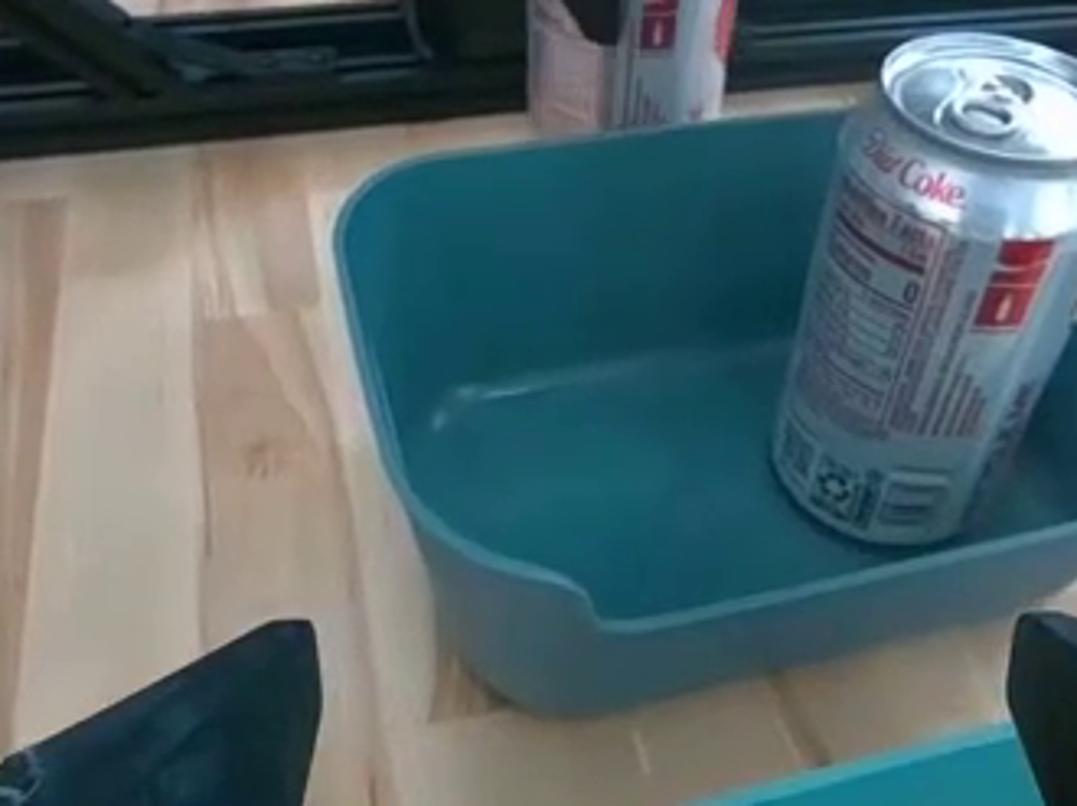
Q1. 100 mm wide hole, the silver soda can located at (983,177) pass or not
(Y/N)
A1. Y.

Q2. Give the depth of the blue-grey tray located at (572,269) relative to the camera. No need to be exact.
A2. Approx. 316 mm.

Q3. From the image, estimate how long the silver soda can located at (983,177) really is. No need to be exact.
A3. Approx. 126 mm.

